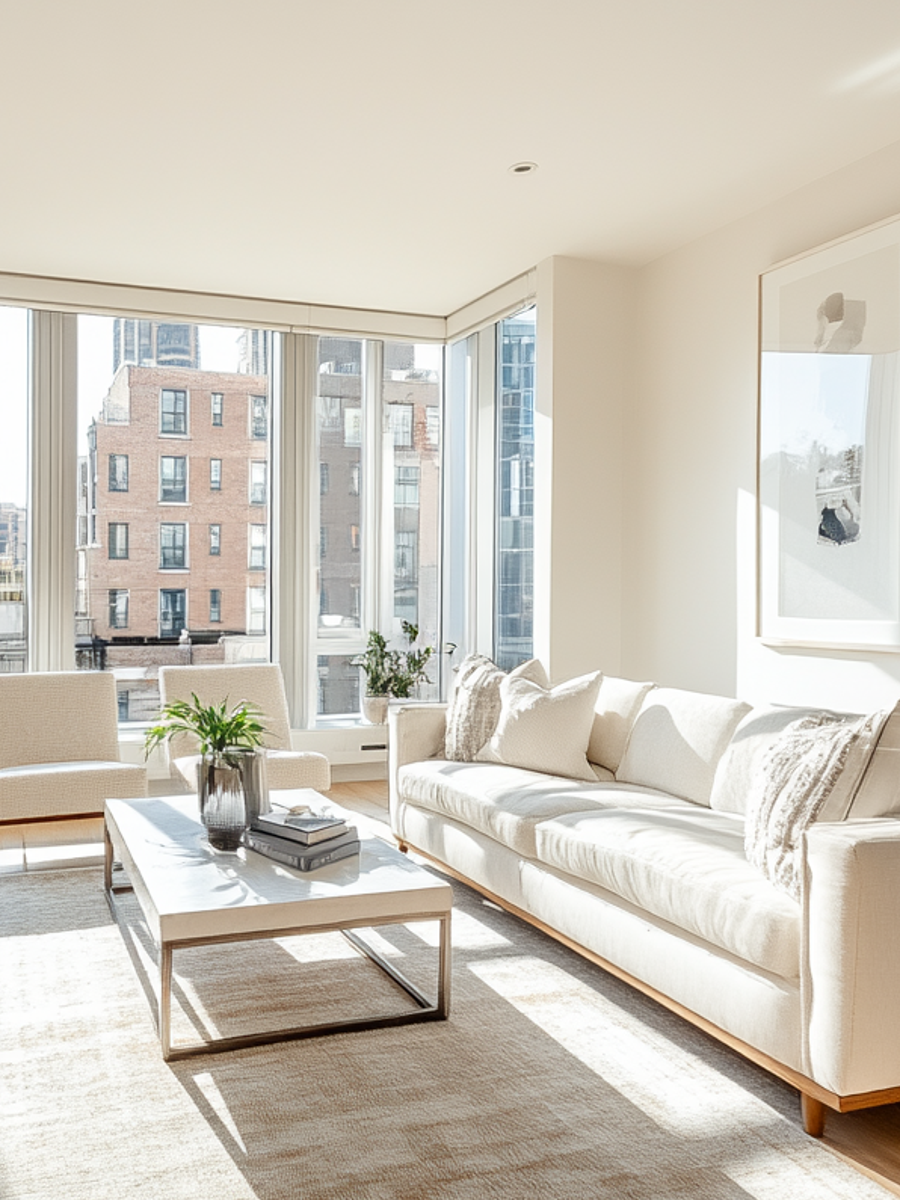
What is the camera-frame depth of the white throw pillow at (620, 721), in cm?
400.0
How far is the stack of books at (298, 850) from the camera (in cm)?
287.5
